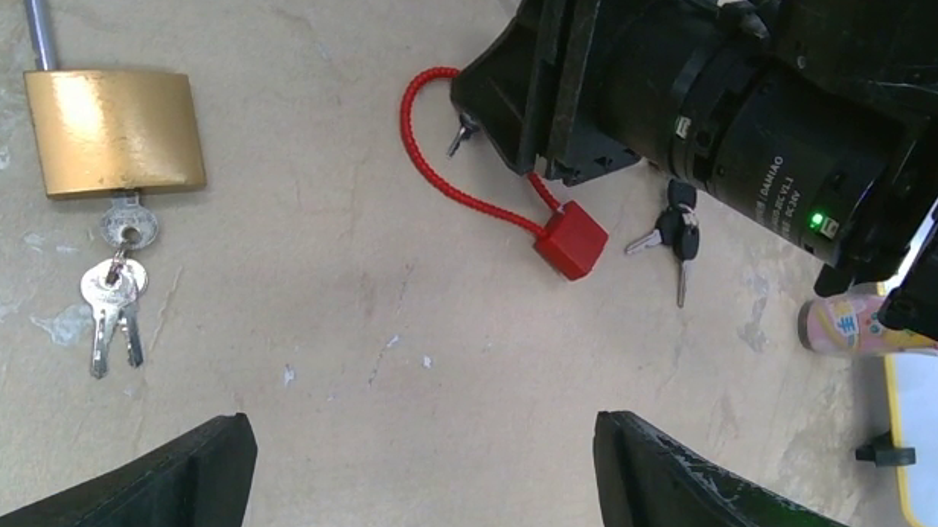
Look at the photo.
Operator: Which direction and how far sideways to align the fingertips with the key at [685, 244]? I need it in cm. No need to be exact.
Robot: 15 centimeters right
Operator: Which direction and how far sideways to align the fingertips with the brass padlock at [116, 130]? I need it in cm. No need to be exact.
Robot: 12 centimeters left
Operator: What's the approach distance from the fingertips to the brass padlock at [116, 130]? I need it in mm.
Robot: approx. 134 millimeters
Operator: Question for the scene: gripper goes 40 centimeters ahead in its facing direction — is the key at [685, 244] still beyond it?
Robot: no
